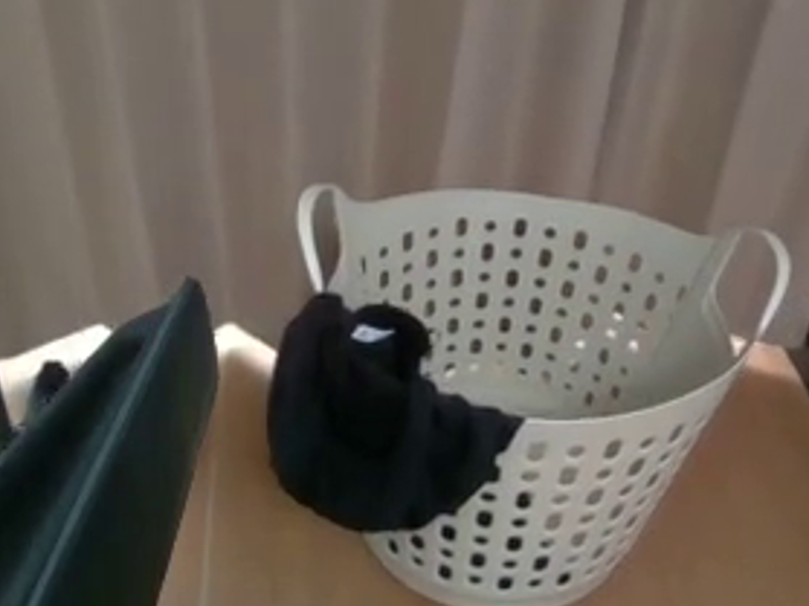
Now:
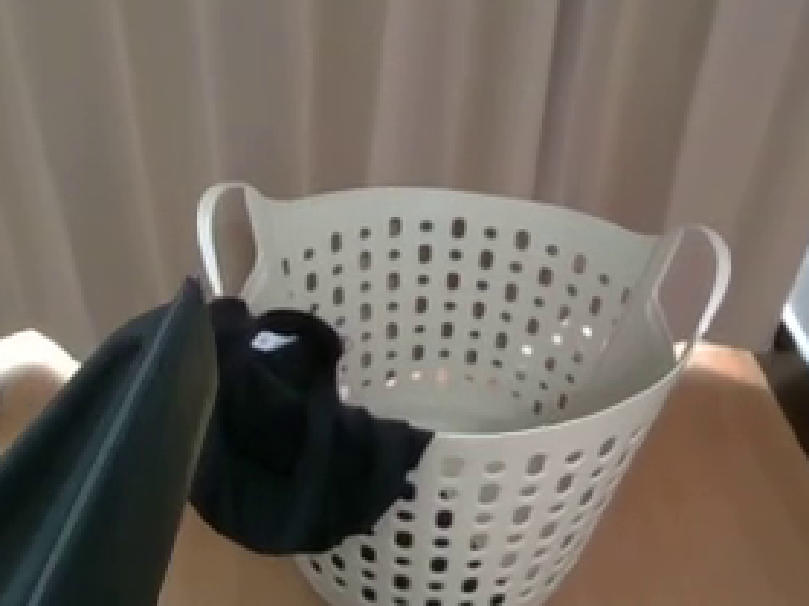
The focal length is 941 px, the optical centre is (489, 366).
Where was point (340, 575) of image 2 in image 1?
[418, 554]
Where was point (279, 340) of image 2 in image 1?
[378, 333]
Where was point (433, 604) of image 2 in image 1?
[505, 582]
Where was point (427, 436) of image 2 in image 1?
[517, 422]
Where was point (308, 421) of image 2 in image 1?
[409, 408]
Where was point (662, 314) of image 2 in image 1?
[719, 310]
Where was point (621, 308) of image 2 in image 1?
[677, 305]
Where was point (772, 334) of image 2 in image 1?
[805, 331]
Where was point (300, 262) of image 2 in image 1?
[375, 260]
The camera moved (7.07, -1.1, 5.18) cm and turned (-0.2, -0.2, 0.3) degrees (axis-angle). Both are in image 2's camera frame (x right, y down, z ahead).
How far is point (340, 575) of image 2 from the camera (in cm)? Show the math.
Same point in image 1: (418, 554)
Lens distortion: small
Without the rotation = (418, 554) rotated by (0.2, 0.2, -0.3) degrees = (422, 551)
Disparity in x = 422 − 340 = 82 px
Pixels from centre = 422 − 489 = -67 px
Depth = (focal length × move right − pixels from centre × move ahead) / disparity = (941 × 7.07 − (-67) × 5.18) / 82 = (6652.87 − (-347.06)) / 82 = 6999.93 / 82 = 85.4 cm
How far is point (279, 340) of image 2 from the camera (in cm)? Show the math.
Same point in image 1: (378, 333)
Lens distortion: small
Without the rotation = (378, 333) rotated by (0.2, 0.2, -0.3) degrees = (381, 330)
Disparity in x = 381 − 279 = 102 px
Pixels from centre = 381 − 489 = -108 px
Depth = (focal length × move right − pixels from centre × move ahead) / disparity = (941 × 7.07 − (-108) × 5.18) / 102 = (6652.87 − (-559.44)) / 102 = 7212.31 / 102 = 70.7 cm
